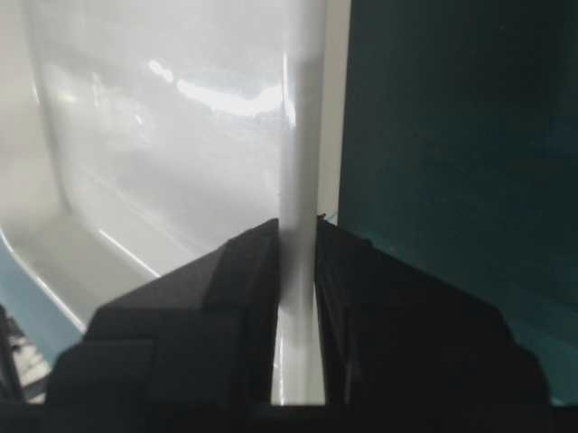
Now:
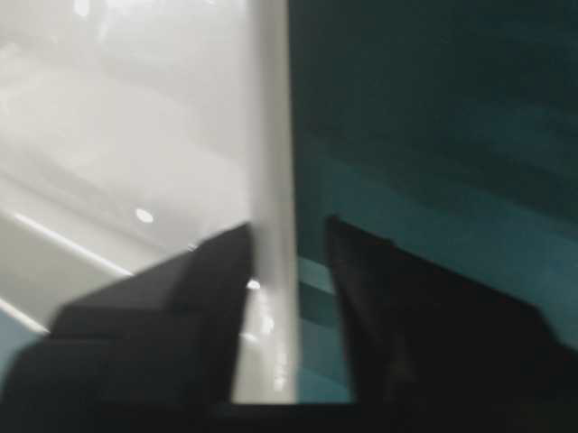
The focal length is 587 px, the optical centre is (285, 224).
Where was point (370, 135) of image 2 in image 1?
[433, 142]
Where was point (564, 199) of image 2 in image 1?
out of view
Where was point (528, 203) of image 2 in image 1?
out of view
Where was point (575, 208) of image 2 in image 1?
out of view
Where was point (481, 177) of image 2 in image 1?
[559, 205]
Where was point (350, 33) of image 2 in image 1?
[420, 18]
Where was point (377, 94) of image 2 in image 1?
[444, 92]
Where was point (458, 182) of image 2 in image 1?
[530, 209]
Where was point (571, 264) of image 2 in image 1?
out of view
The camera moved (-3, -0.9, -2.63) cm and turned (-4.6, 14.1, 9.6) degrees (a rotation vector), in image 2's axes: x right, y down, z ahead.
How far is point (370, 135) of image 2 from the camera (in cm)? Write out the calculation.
Same point in image 1: (433, 142)
Lens distortion: small
With the camera's turn undone = (433, 142) rotated by (4.6, -14.1, -9.6) degrees = (268, 85)
Disparity in x = 268 - 370 = -102 px
Pixels from centre = 268 - 285 = -17 px
Depth = (focal length * move right - pixels from centre * move ahead) / disparity = (587 * (-3) - (-17) * (-2.63)) / (-102) = (-1761 - 44.71) / (-102) = -1805.71 / (-102) = 17.7 cm
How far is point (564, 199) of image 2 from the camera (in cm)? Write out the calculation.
Same point in image 1: out of view, so can't triangulate
Depth by eye ≈ 15.5 cm
